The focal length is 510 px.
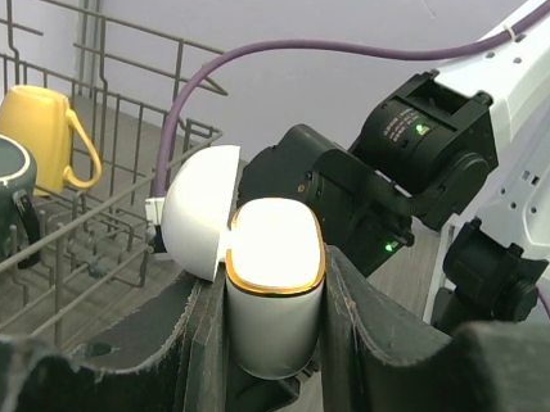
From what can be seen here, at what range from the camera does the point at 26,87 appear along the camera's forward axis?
52.3 cm

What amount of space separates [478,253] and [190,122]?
0.312 meters

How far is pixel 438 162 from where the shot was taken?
0.986ft

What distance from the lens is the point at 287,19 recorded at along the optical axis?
789 mm

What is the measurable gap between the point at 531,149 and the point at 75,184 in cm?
47.1

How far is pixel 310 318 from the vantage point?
0.399 feet

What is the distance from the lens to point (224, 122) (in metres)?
0.888

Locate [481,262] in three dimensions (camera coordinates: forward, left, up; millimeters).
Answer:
(475, -196, -54)

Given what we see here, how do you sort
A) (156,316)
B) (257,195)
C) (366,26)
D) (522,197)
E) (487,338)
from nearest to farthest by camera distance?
(487,338) → (156,316) → (257,195) → (522,197) → (366,26)

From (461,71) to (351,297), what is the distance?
0.912ft

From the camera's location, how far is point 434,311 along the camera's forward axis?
598 mm

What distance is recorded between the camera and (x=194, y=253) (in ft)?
0.395

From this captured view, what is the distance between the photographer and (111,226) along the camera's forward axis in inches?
22.96

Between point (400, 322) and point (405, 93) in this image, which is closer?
point (400, 322)

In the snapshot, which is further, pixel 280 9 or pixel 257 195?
pixel 280 9

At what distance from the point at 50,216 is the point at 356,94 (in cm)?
48.0

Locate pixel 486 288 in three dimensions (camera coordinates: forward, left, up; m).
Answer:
(0.470, -0.199, -0.077)

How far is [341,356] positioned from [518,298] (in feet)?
1.424

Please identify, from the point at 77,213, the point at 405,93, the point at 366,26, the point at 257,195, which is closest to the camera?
the point at 257,195

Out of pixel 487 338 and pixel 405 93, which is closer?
pixel 487 338

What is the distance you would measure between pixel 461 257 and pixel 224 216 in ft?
1.374

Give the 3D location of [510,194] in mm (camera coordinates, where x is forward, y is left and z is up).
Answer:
(460, -218, 11)

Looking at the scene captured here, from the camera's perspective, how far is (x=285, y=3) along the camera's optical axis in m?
0.781
